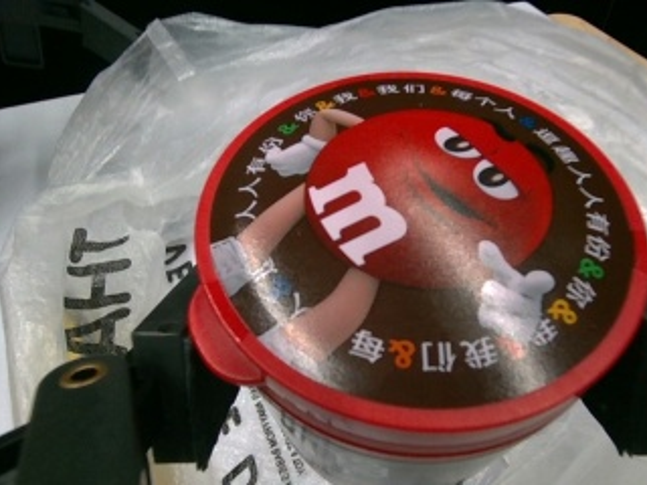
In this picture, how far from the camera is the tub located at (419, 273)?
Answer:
62 millimeters
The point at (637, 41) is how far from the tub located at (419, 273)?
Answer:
1592 millimeters
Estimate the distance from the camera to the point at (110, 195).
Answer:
220 millimeters
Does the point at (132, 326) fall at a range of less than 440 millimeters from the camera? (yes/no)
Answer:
yes
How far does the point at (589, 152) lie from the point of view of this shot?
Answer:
73 millimeters
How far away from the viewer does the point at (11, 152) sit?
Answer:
310 millimeters
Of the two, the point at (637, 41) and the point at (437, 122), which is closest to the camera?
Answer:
the point at (437, 122)
